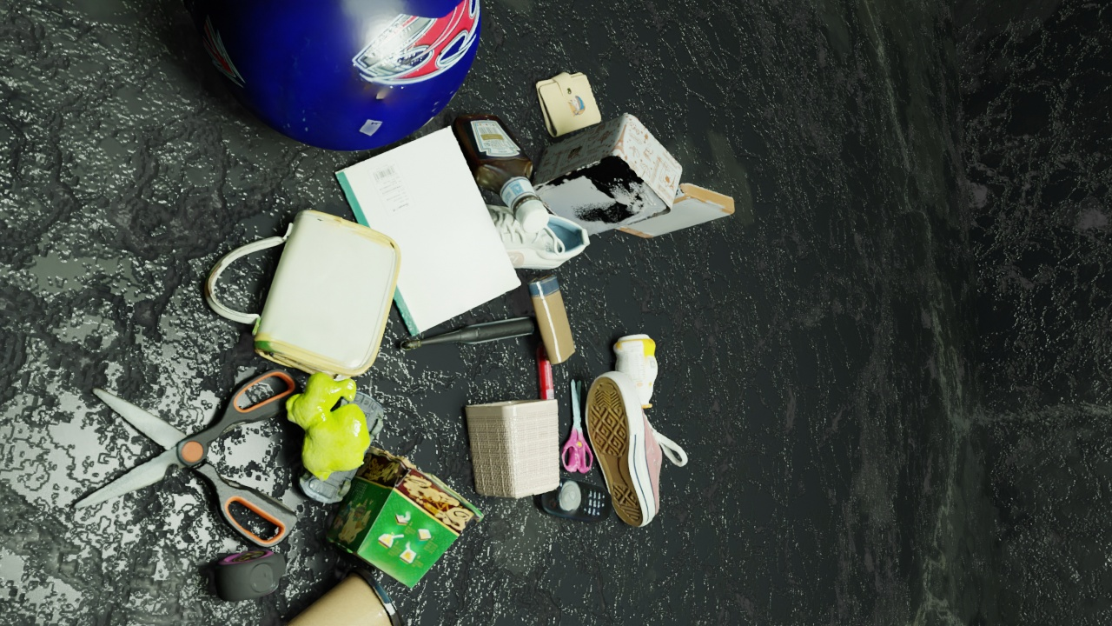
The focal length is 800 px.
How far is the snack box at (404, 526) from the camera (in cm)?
84.3
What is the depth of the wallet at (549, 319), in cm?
108.3
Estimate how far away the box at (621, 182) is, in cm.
115.7
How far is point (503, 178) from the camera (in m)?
0.97
